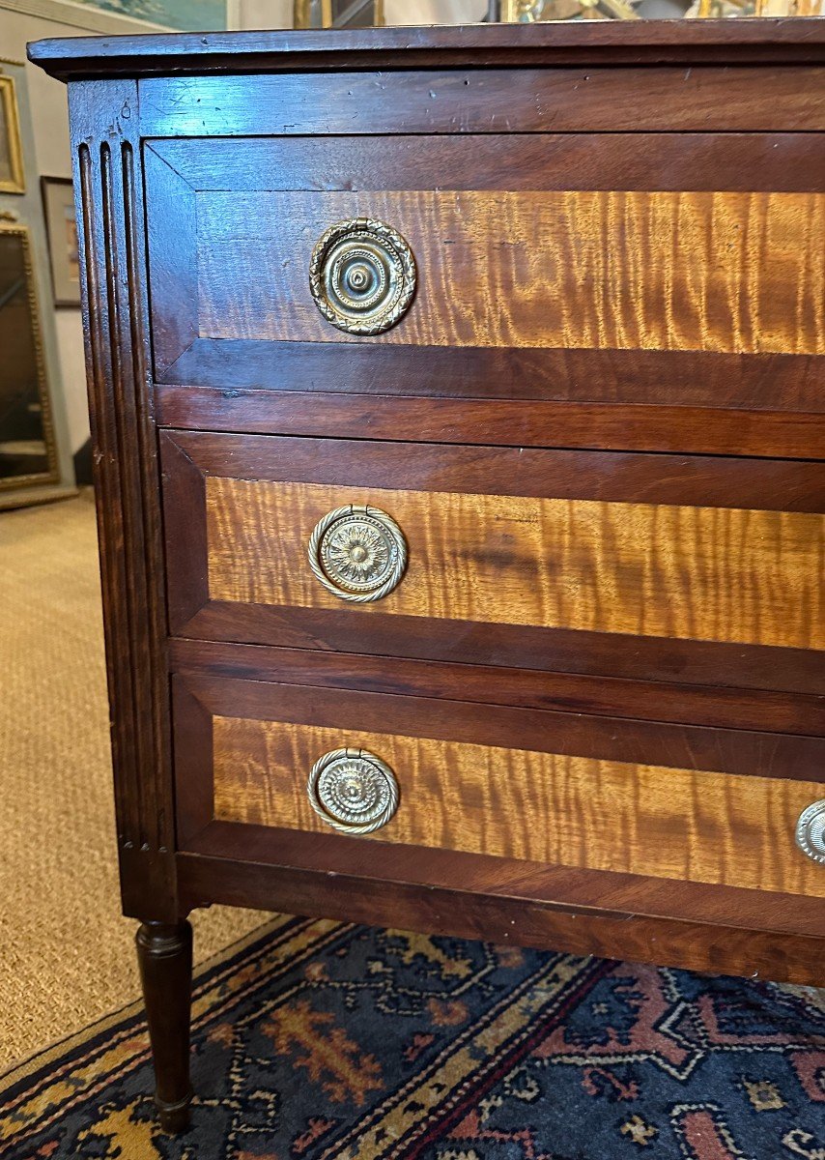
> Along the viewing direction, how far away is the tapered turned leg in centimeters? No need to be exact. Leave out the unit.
105
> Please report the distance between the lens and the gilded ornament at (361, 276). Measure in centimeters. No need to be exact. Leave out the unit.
88
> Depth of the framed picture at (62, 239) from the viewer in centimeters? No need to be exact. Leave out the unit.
340
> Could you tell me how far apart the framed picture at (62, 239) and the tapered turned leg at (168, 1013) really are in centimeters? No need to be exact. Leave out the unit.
277
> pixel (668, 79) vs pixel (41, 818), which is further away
pixel (41, 818)
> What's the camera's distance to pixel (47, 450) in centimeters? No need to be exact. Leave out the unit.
342
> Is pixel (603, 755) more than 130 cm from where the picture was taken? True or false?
False
